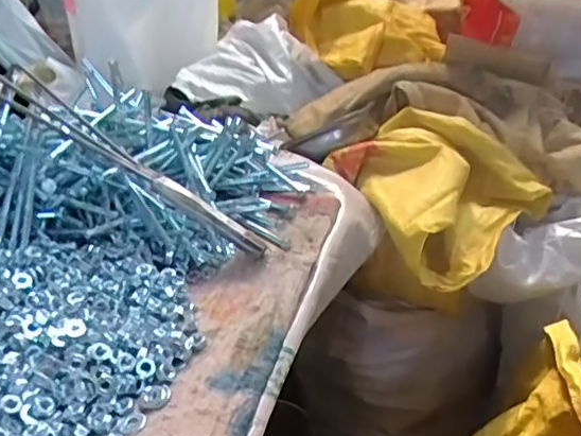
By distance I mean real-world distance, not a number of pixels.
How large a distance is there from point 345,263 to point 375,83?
1.158ft

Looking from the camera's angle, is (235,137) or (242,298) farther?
(235,137)

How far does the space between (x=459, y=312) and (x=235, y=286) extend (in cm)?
40.0

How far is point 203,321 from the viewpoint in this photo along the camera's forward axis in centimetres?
48.2

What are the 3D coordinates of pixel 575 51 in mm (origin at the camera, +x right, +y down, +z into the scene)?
(421, -246, 858)

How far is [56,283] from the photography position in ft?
1.614

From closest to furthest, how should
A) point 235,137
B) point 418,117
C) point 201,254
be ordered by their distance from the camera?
1. point 201,254
2. point 235,137
3. point 418,117

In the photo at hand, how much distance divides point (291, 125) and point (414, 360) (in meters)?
0.385

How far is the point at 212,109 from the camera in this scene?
26.46 inches

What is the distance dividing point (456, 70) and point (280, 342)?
1.709 feet

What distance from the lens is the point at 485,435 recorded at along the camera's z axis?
67.0cm

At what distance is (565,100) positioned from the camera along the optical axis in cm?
82.0

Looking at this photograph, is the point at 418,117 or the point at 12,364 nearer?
the point at 12,364

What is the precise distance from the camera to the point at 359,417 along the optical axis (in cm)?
83.0

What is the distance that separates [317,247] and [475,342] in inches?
15.70

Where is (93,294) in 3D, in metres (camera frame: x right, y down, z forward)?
(-0.159, 0.063, 0.491)

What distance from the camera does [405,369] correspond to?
0.819 metres

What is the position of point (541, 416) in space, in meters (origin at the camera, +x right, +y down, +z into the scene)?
(0.257, 0.203, 0.584)

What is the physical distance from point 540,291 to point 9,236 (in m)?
0.583

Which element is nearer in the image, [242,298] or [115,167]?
[242,298]

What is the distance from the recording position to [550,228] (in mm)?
704

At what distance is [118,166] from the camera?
0.553 metres

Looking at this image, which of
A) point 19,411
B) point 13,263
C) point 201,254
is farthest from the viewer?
point 201,254
